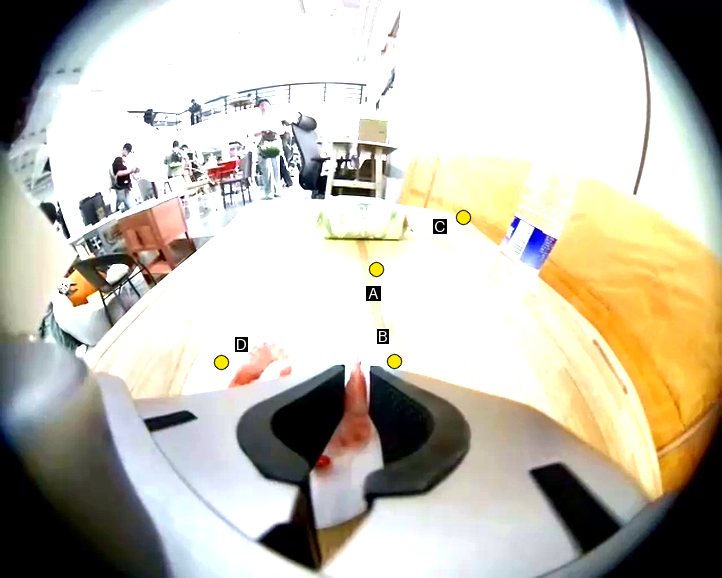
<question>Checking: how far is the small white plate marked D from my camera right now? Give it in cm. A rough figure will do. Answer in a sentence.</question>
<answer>From the look of it, the small white plate marked D is 10 cm from the camera.</answer>
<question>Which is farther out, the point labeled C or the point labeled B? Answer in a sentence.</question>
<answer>Comparing the point labeled C with the point labeled B, the object at greater depth is the point labeled C.</answer>
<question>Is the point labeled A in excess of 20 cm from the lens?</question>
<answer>Yes.</answer>
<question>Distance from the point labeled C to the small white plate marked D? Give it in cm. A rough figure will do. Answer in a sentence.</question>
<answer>Going straight from the small white plate marked D to the point labeled C covers 83 cm.</answer>
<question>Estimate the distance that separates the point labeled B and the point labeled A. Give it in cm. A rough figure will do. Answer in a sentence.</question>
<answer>The vector from the point labeled B to the point labeled A has a length of 14 cm.</answer>
